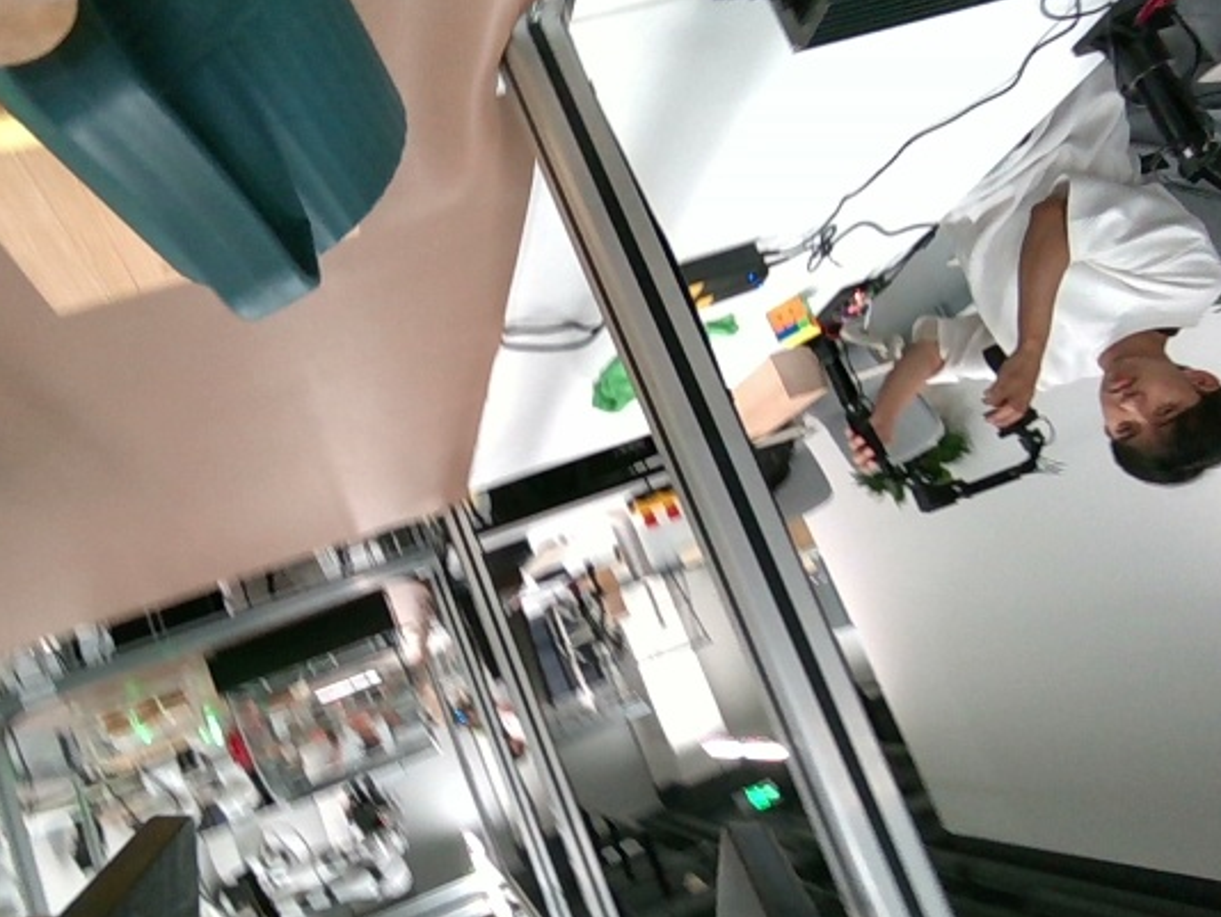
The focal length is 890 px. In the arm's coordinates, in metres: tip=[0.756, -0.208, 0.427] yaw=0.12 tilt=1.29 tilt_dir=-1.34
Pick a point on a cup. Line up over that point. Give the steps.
Cup: at (213, 115)
Spot straight below the gripper: (242, 295)
Offset right in the picture ≈ 0.009 m, after correcting for the viewing angle (in raw pixels, the point is left of the landing spot)
Offset up in the picture ≈ 0.017 m
Picture right, in the arm's axes = (cos(yaw), sin(yaw)) = (cos(0.12), sin(0.12)) = (0.993, 0.120)
Picture up, in the arm's axes = (-sin(yaw), cos(yaw)) = (-0.120, 0.993)
Move = offset right × picture right + offset up × picture up = 0.009 × (0.993, 0.120) + 0.017 × (-0.120, 0.993) = (0.007, 0.018) m
Target = tip + move = (0.756, -0.208) + (0.007, 0.018) = (0.763, -0.190) m
Length of the move = √(0.007² + 0.018²) = 0.019 m
Lined up before the move (within 0.02 m)? 0.019 < 0.02, so yes
